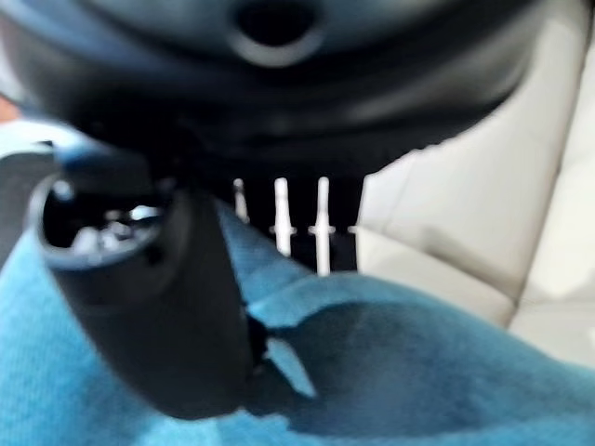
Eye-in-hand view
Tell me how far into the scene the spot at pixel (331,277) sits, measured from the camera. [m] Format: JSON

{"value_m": 0.113}

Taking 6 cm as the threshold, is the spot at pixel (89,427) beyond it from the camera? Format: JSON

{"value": true}

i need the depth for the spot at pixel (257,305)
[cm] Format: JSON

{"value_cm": 10.3}

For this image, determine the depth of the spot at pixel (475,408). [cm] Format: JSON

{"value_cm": 9.1}

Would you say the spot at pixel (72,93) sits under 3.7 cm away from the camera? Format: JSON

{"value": false}

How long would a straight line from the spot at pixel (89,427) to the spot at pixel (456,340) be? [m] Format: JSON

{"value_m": 0.137}

